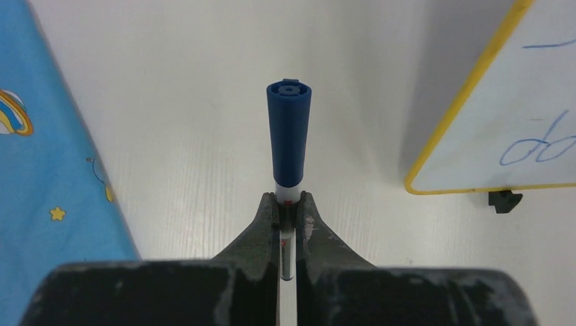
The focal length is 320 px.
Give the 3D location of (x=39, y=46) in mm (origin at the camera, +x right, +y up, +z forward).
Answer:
(-220, 103, 286)

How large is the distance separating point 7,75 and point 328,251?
337 mm

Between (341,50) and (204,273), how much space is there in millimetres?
317

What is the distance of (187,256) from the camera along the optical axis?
312 millimetres

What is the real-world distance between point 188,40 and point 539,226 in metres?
0.41

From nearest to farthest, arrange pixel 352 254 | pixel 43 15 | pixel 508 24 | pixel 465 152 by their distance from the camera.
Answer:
pixel 352 254 → pixel 508 24 → pixel 465 152 → pixel 43 15

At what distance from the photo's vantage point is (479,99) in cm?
20.3

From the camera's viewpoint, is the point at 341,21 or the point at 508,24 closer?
the point at 508,24

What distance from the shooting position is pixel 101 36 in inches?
11.79

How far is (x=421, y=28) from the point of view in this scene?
327 millimetres

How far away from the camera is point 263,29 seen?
1.026 ft

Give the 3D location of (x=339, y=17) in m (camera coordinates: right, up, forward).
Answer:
(0.052, 0.145, 0.319)

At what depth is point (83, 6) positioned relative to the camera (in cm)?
29.7

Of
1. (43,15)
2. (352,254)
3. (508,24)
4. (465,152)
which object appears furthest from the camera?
(43,15)

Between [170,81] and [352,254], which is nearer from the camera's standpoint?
[352,254]

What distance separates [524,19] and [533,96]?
2.76 inches

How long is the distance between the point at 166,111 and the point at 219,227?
12.2 cm

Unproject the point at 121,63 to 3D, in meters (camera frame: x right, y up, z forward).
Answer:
(-0.156, 0.093, 0.302)

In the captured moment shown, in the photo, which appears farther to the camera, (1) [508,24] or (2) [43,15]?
(2) [43,15]

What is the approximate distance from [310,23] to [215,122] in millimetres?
135

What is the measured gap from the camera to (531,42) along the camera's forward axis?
16.8 cm

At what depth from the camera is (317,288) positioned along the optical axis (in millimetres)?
33

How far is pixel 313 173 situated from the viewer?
1.053 ft
